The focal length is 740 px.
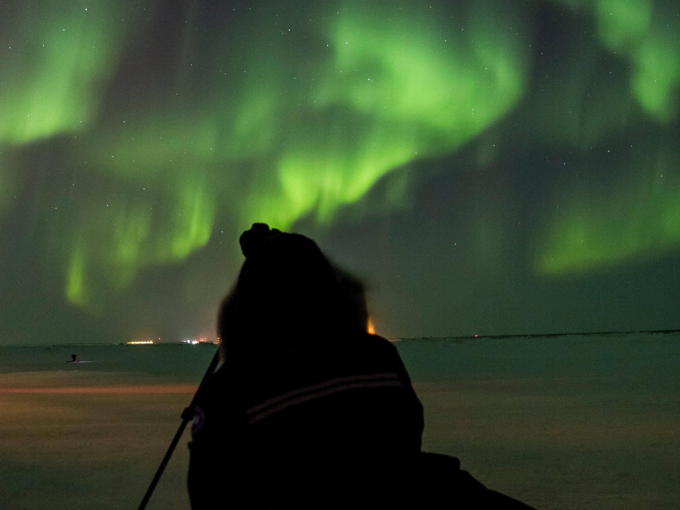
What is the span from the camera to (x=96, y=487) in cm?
693

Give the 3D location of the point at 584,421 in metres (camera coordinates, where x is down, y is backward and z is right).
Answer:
(2.38, -10.86, 3.52)

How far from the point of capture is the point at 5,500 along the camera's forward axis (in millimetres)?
6274

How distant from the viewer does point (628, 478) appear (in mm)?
6761

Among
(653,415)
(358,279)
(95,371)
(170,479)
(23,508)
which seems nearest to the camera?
(358,279)

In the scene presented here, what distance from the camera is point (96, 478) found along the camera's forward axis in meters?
7.35

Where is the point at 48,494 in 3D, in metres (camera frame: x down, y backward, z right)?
(2.07, -6.59, -2.52)

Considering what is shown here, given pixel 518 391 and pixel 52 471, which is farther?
pixel 518 391

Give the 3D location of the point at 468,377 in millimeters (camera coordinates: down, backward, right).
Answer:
(3660, -22552, 3843)

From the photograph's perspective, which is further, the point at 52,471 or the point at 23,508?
the point at 52,471

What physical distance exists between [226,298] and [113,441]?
23.0 ft

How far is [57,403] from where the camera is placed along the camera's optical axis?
1588cm

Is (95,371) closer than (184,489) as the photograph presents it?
No

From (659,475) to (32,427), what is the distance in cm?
874

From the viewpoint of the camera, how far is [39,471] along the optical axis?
7.65 metres

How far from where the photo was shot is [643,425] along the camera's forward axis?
33.4 feet

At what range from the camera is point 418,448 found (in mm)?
3668

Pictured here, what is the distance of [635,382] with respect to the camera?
17.8 m

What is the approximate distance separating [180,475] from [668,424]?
651 cm

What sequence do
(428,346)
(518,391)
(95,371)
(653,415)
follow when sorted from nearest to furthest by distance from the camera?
(653,415) < (518,391) < (95,371) < (428,346)

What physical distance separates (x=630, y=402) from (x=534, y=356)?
2547 centimetres

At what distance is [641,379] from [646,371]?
3380 mm

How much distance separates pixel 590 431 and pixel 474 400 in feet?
16.7
